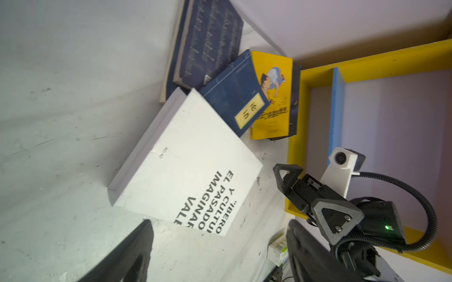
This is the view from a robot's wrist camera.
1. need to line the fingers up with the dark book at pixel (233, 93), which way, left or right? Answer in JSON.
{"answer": "right"}
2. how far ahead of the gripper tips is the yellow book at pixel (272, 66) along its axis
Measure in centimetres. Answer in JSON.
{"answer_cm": 40.1}
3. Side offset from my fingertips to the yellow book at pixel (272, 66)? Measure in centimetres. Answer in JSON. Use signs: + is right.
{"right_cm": 14.1}
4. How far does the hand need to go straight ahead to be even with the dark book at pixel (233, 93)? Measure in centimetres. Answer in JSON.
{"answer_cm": 25.9}
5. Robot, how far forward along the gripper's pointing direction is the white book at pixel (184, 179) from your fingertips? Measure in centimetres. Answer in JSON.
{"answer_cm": 11.1}
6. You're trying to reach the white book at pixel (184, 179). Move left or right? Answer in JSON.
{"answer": "left"}
